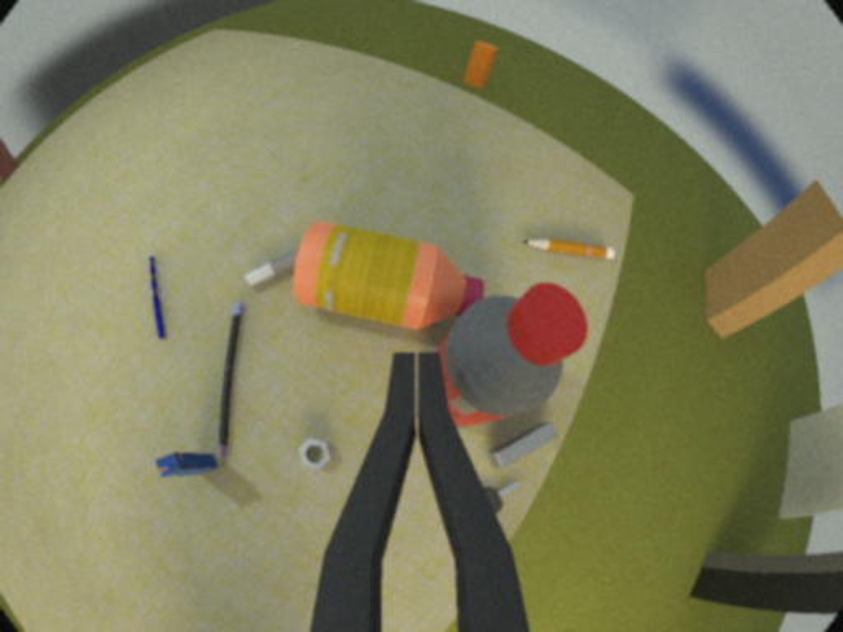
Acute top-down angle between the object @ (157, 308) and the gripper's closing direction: 60 degrees
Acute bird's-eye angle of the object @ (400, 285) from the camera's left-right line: 9 degrees
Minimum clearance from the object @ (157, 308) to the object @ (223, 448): 0.064 m
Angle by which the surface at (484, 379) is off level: 57 degrees
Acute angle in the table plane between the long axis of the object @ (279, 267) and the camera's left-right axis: 33 degrees
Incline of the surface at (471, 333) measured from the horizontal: 58 degrees
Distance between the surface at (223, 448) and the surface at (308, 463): 0.064 m
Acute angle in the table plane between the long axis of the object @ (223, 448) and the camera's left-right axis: 87 degrees
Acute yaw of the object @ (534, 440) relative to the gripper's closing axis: 22 degrees
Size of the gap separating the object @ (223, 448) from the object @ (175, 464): 0.005 m
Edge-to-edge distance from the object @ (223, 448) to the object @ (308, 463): 0.054 m
